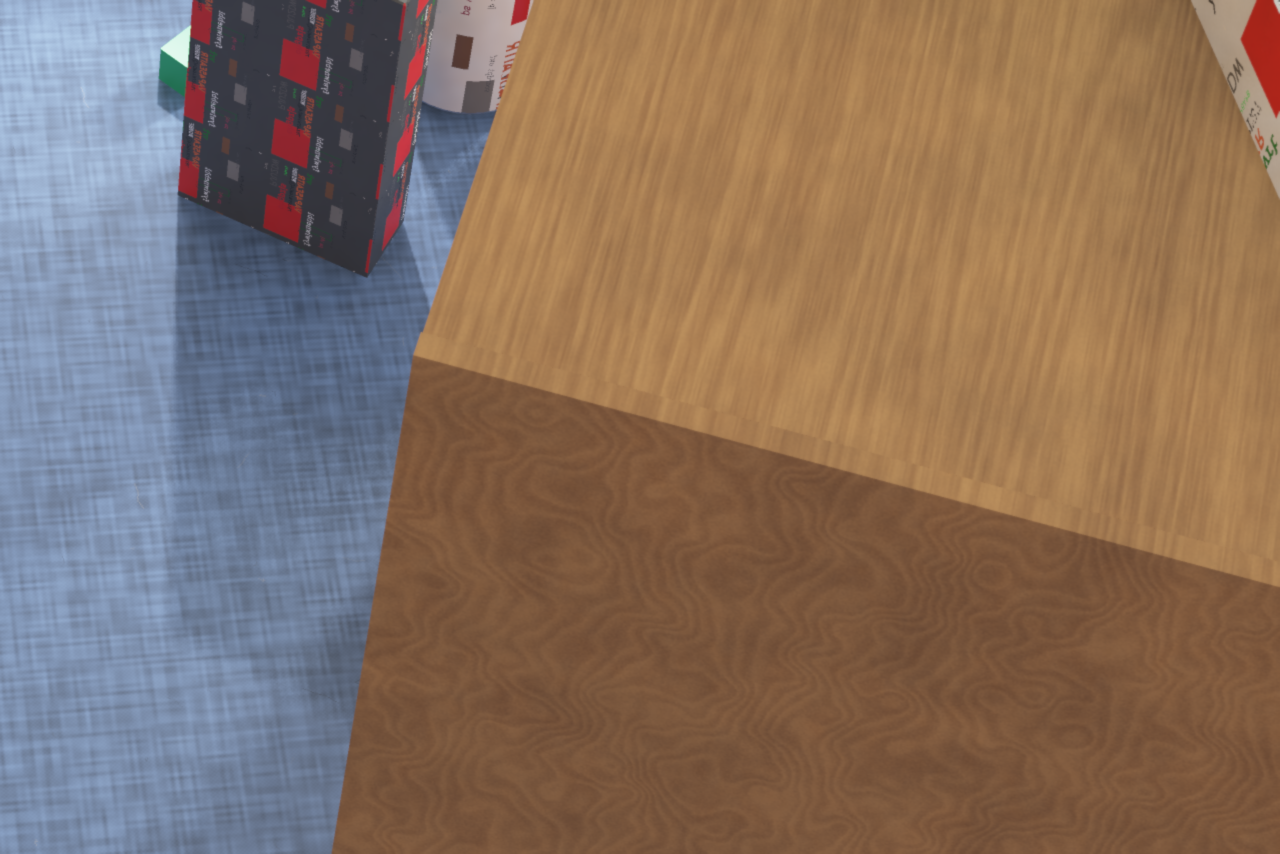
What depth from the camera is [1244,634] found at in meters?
1.037

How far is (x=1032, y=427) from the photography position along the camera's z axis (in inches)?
40.91

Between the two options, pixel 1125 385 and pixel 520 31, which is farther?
pixel 520 31

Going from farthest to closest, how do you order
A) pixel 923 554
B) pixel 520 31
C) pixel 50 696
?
pixel 520 31, pixel 50 696, pixel 923 554

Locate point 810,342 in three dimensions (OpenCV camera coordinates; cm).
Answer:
(4.9, -2.4, 104.6)

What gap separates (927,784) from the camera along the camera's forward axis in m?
1.130

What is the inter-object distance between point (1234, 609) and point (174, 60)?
2.681ft

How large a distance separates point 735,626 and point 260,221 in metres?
0.644

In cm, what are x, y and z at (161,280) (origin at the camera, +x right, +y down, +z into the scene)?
(-21.8, -6.7, 165.9)

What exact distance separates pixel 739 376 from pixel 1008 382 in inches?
3.10

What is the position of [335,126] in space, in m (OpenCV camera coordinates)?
(-0.134, -0.133, 1.608)

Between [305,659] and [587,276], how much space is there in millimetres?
535

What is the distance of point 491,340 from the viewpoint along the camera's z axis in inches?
40.49

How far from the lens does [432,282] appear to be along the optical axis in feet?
5.519

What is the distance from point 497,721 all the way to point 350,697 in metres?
0.394

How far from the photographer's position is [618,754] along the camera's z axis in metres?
1.154

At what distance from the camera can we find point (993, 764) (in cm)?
111.4

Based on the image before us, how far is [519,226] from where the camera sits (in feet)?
3.462

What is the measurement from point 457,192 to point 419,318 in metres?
0.079

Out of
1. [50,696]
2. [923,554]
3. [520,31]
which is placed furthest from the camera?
[520,31]

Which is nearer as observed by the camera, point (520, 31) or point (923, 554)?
point (923, 554)

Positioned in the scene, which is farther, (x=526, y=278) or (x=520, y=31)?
(x=520, y=31)

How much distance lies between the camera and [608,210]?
1.064m
